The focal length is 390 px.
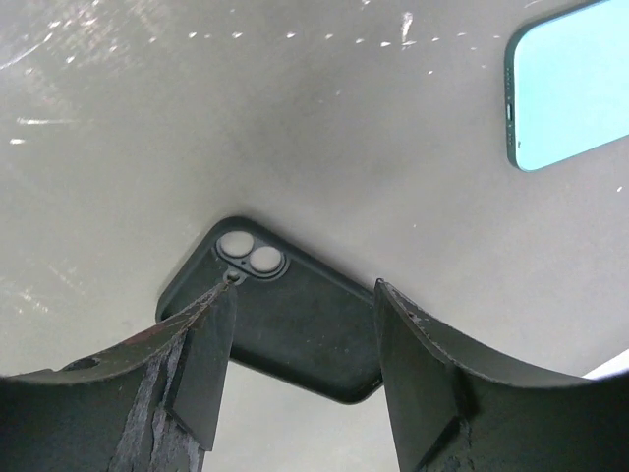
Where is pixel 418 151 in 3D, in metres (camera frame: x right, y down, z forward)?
(0.051, -0.043, 0.190)

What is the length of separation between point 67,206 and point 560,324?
325mm

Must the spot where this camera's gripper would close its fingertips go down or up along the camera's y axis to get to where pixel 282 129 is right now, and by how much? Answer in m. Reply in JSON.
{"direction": "up", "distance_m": 0.069}

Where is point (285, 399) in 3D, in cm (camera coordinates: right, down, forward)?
(-2.0, 10.9, 26.0)

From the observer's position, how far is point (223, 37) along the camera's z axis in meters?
0.148

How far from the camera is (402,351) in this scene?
0.107 m

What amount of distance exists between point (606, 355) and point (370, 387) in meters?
0.214

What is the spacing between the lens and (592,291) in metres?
0.273

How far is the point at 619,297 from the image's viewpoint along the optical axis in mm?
283

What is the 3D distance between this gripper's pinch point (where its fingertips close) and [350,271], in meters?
0.073

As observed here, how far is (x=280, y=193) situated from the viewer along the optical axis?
185mm

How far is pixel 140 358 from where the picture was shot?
0.078 meters

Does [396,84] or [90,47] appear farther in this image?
[396,84]

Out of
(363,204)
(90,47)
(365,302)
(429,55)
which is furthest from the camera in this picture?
(365,302)

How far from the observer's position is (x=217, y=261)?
0.195m

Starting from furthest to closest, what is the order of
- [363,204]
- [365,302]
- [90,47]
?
[365,302], [363,204], [90,47]

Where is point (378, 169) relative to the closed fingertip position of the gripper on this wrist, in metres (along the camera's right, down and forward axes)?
(0.035, -0.054, 0.041)

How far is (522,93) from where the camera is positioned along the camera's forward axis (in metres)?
0.181

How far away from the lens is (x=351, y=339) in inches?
9.41

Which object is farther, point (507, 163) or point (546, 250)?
point (546, 250)

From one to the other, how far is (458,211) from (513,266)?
0.065m

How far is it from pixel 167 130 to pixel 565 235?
23.7 centimetres

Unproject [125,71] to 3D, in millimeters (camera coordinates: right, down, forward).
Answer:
(-73, -65, 147)

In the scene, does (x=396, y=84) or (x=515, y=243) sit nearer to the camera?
(x=396, y=84)

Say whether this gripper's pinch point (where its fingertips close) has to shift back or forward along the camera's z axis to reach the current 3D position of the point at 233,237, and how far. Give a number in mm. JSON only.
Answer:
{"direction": "forward", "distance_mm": 43}

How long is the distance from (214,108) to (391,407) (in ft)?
0.433

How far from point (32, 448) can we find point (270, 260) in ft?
0.520
